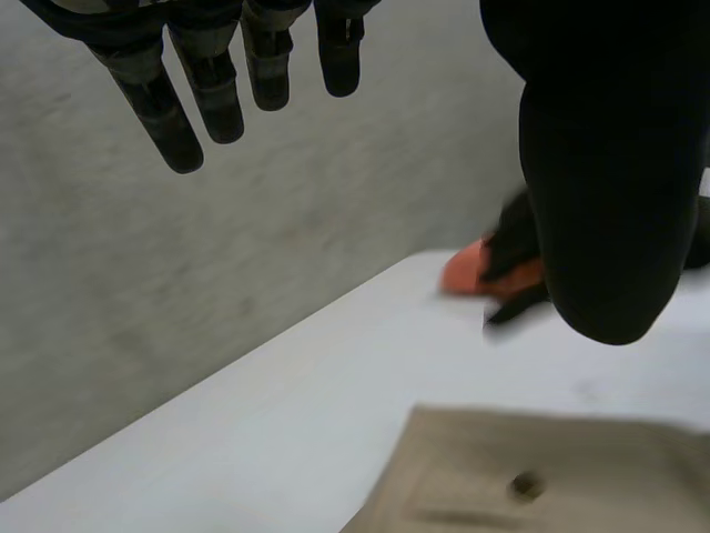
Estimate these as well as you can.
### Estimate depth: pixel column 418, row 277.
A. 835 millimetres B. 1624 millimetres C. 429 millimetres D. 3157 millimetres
A

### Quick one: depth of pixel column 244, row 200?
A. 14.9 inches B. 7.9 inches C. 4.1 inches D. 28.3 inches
D

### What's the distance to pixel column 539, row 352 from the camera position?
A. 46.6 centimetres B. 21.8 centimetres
A

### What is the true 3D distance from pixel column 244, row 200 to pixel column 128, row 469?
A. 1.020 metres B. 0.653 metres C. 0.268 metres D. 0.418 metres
D

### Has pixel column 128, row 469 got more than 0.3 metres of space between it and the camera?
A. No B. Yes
B

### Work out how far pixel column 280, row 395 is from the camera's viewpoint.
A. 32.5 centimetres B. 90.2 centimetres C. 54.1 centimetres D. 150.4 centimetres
C

